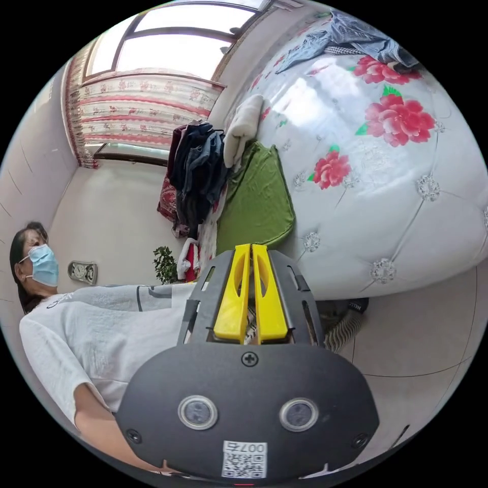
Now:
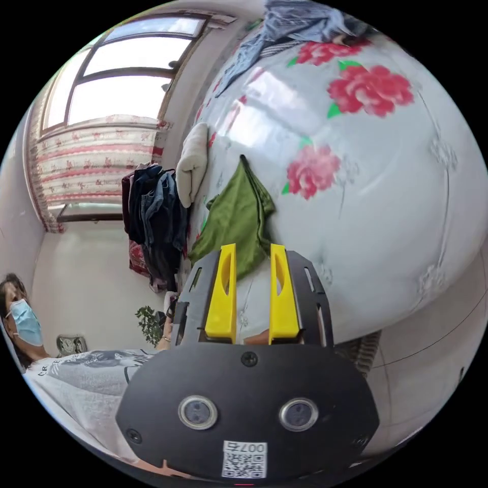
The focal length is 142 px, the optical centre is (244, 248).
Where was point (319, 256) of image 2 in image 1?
[315, 229]
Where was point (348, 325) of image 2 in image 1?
[320, 279]
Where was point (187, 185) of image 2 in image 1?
[233, 149]
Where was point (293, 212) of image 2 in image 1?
[310, 195]
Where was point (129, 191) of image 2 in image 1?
[179, 142]
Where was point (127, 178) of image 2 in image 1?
[179, 130]
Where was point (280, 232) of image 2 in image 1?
[297, 206]
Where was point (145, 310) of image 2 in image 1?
[163, 250]
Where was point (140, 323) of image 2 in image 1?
[155, 260]
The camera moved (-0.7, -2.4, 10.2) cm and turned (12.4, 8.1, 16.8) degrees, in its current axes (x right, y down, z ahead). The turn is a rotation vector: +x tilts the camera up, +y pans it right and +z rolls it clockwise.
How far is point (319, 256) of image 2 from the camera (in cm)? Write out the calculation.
Same point in image 1: (315, 229)
Lens distortion: too large to triangulate
Depth ≈ 17.4 cm
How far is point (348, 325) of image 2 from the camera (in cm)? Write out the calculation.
Same point in image 1: (320, 279)
Lens distortion: too large to triangulate
Depth ≈ 13.1 cm
